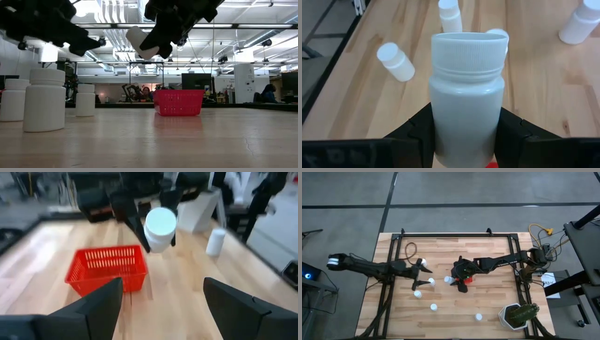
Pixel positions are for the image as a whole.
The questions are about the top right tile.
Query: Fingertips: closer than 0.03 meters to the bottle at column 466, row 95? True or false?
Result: false
